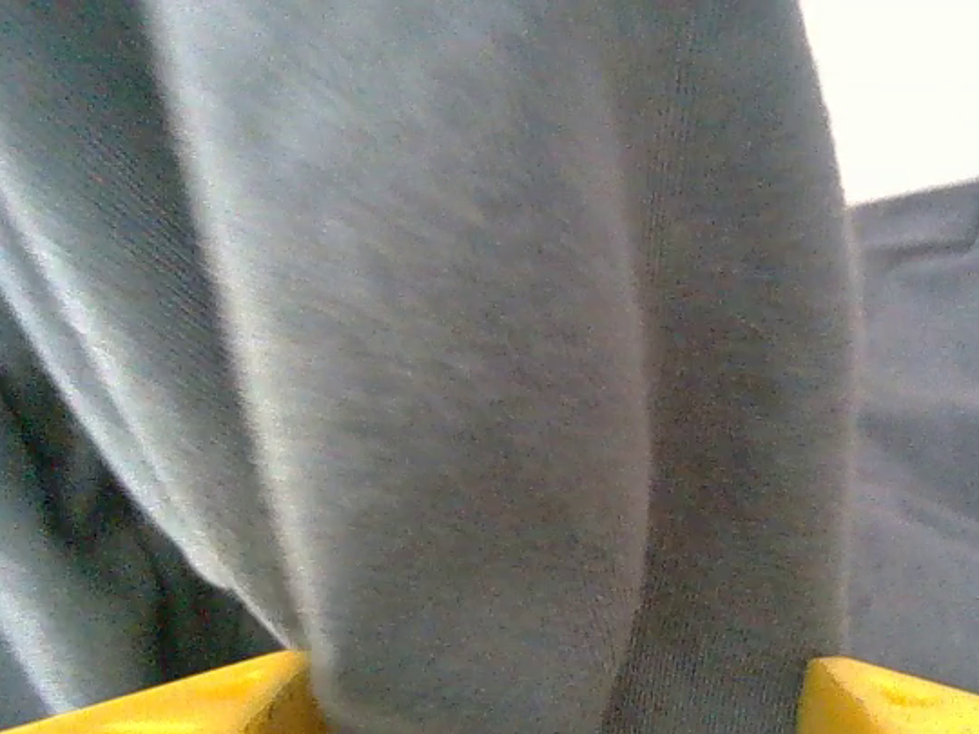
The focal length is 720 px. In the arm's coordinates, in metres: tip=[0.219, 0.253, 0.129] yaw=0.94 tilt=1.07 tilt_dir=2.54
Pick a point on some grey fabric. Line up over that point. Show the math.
Grey fabric: at (439, 312)
Spot straight below the gripper: (565, 689)
Offset right in the picture: about -0.009 m
Offset up in the picture: about 0.019 m
Picture right, in the arm's axes = (cos(yaw), sin(yaw)) = (cos(0.94), sin(0.94)) = (0.590, 0.808)
Picture up, in the arm's axes = (-sin(yaw), cos(yaw)) = (-0.808, 0.590)
Move = offset right * picture right + offset up * picture up = -0.009 * (0.590, 0.808) + 0.019 * (-0.808, 0.590) = (-0.021, 0.004) m
New position = tip + move = (0.219, 0.253) + (-0.021, 0.004) = (0.198, 0.257) m
Distance to move = sqrt((-0.021)^2 + 0.004^2) = 0.021 m
Already lined up (within 0.02 m)? 0.021 >= 0.02, so no
